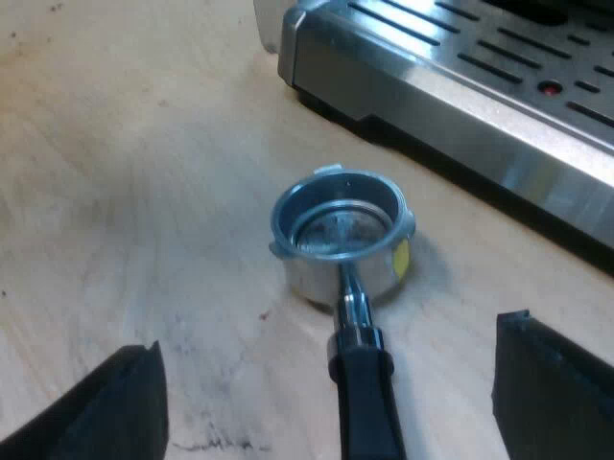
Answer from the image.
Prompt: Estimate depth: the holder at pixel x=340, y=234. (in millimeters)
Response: Roughly 273 millimetres

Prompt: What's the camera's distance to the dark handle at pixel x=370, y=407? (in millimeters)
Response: Roughly 210 millimetres

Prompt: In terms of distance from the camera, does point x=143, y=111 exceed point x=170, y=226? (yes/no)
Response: Yes

